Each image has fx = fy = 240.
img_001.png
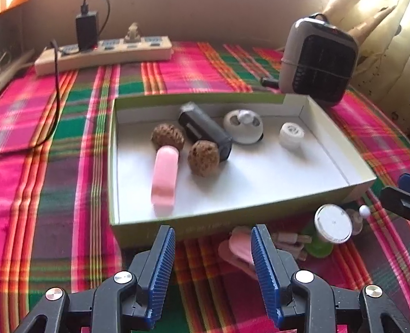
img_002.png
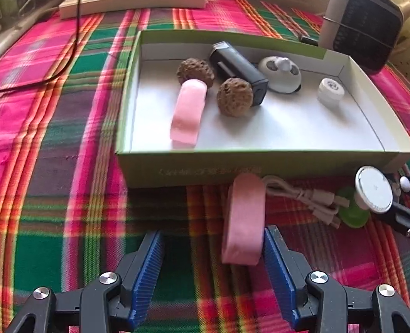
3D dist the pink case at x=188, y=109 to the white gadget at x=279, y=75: 10.6 cm
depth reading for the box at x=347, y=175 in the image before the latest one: 23.3 cm
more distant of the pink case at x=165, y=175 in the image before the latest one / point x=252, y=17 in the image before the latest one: Point x=252, y=17 in the image before the latest one
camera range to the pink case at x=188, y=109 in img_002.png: 14.8 cm
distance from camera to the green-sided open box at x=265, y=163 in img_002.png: 13.1 cm
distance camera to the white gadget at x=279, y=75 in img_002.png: 20.0 cm
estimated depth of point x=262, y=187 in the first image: 21.1 cm
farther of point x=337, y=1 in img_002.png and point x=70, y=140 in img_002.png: Point x=337, y=1 in img_002.png
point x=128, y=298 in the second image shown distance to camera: 6.9 cm
